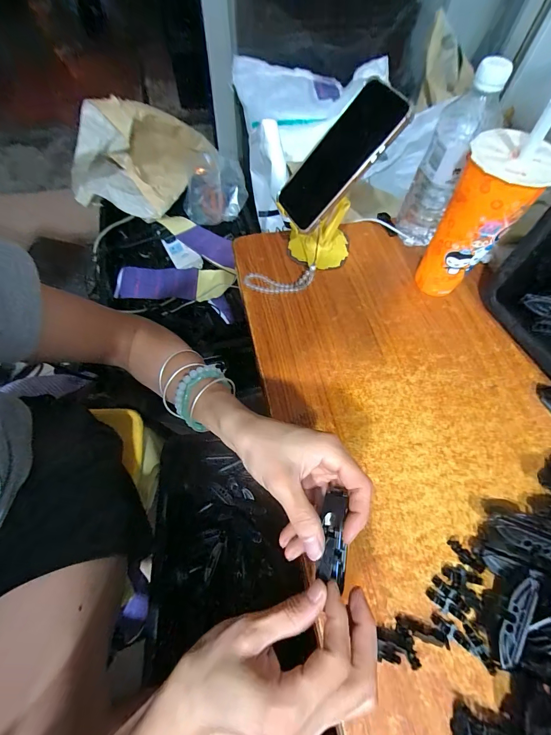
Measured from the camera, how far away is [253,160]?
29.42 inches

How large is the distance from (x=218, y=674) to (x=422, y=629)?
0.646 ft

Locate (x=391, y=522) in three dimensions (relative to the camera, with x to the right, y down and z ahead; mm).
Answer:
(116, 155, 331)

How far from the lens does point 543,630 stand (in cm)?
27.3

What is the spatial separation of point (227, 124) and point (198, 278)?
46.9cm

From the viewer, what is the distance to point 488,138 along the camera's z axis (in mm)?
340

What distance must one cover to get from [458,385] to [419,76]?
3.712 ft

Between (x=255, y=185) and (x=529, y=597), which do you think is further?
(x=255, y=185)

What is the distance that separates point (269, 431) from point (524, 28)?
156.9cm

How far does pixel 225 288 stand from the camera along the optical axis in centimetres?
84.3

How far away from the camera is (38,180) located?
5.292 feet

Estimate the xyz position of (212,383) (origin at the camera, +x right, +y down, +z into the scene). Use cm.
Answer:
(-6.0, 1.5, 31.4)

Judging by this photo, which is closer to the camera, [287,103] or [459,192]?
[459,192]

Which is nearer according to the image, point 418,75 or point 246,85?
point 246,85

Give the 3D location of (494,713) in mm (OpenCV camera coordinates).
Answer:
(175, 278, 265)

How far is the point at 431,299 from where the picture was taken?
46.6 cm

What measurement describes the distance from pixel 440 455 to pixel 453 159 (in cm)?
34.9

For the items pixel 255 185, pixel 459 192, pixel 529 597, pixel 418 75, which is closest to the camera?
pixel 529 597

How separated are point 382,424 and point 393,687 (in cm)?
22.6

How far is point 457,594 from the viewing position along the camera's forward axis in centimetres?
30.0

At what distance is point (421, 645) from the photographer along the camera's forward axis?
0.935 ft

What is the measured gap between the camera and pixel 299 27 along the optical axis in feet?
3.52

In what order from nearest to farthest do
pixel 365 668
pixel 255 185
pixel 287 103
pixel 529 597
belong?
pixel 365 668 < pixel 529 597 < pixel 255 185 < pixel 287 103
